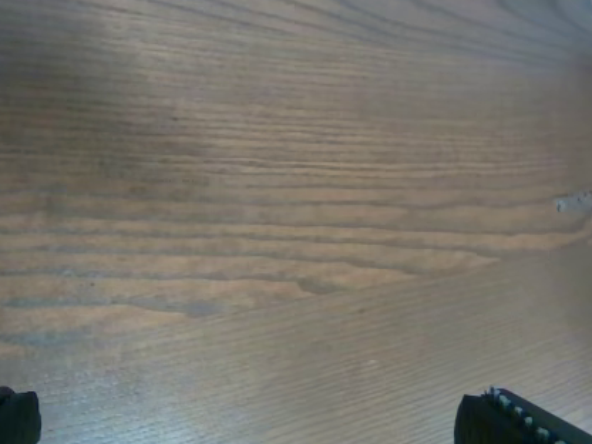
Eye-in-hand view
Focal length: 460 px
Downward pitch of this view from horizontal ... 56 degrees
